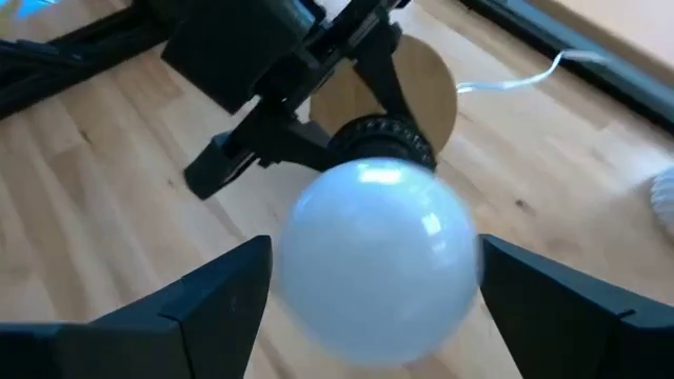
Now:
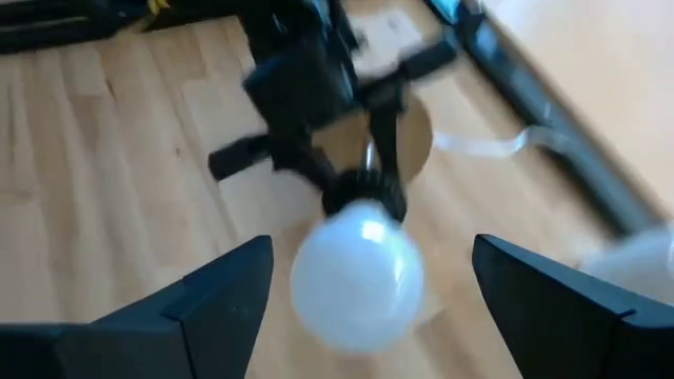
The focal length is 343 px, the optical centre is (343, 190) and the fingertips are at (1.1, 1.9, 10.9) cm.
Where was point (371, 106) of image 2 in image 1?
[354, 46]
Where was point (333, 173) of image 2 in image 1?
[328, 138]
